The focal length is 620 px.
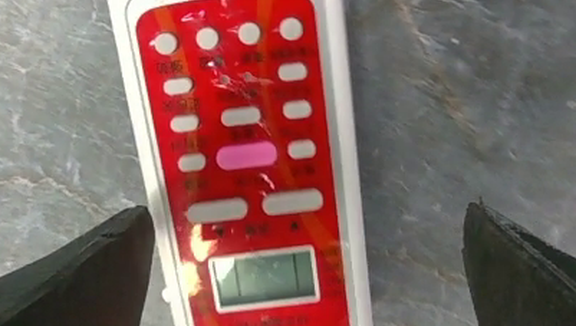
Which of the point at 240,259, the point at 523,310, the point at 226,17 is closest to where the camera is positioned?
the point at 523,310

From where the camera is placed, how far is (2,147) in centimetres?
16.9

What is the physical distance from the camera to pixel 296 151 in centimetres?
15.0

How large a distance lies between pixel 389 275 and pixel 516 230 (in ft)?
0.213

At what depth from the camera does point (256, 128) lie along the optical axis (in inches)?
5.89

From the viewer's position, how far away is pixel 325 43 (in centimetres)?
14.4

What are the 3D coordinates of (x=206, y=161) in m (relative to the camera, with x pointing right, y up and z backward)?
(-0.020, 0.000, -0.152)

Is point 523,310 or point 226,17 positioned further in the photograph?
point 226,17

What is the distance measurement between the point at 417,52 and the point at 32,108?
0.336 feet

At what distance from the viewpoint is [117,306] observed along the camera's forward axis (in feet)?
0.406

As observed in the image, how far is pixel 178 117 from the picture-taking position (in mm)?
147

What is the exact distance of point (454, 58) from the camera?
16.1cm

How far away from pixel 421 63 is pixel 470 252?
0.051m

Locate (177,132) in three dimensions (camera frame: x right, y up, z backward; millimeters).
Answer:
(-26, 7, -150)

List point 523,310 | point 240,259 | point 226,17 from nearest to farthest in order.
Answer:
point 523,310 < point 226,17 < point 240,259

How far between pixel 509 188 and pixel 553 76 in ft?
0.109

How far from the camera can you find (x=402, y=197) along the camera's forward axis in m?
0.174

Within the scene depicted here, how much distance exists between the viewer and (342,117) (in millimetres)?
150

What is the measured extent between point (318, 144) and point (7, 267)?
99 mm

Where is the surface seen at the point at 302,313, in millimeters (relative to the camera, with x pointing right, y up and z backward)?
(4, -40, -167)

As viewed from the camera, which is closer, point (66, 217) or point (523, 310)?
point (523, 310)

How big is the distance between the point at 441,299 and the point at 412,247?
0.065ft

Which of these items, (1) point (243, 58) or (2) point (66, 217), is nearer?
(1) point (243, 58)
